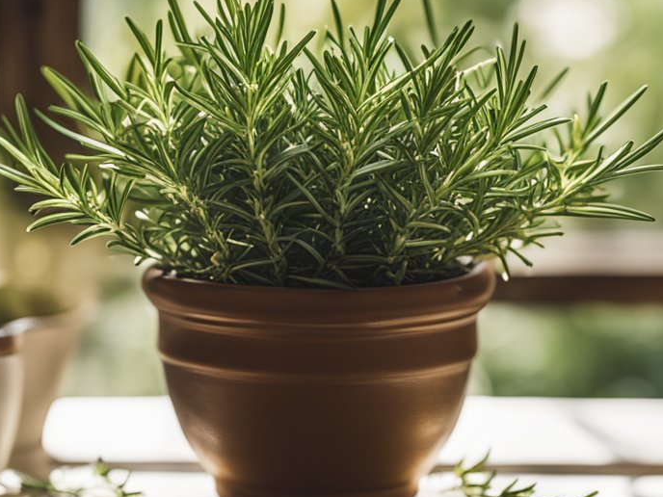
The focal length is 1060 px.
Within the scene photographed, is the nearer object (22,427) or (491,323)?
(22,427)

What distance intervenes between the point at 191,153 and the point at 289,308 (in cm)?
11

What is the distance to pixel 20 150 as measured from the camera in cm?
63

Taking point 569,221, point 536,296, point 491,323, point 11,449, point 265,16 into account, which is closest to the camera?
point 265,16

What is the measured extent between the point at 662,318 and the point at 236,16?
177 cm

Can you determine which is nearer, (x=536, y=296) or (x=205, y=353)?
(x=205, y=353)

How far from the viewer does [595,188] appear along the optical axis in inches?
26.3

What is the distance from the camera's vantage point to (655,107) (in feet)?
6.00

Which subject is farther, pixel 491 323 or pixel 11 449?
pixel 491 323

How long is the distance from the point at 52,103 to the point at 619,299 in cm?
57

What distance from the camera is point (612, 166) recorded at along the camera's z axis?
0.63 meters

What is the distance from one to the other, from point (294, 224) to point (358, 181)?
52 millimetres

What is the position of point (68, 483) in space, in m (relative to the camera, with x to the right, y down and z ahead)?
(-0.19, 0.17, 0.77)

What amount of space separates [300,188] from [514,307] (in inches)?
17.6

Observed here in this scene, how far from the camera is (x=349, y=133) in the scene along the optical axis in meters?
0.61

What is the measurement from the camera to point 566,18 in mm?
1905

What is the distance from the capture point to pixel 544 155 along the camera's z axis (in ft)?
2.11

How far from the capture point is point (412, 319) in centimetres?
63

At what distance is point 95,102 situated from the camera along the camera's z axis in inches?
26.1

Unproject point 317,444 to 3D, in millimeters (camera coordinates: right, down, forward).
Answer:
(-8, 118, 639)

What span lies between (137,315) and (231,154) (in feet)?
4.97

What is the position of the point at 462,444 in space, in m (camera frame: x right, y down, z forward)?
(0.11, 0.16, 0.86)

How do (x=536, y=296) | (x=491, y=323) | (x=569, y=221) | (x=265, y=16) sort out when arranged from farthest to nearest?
(x=491, y=323) → (x=569, y=221) → (x=536, y=296) → (x=265, y=16)
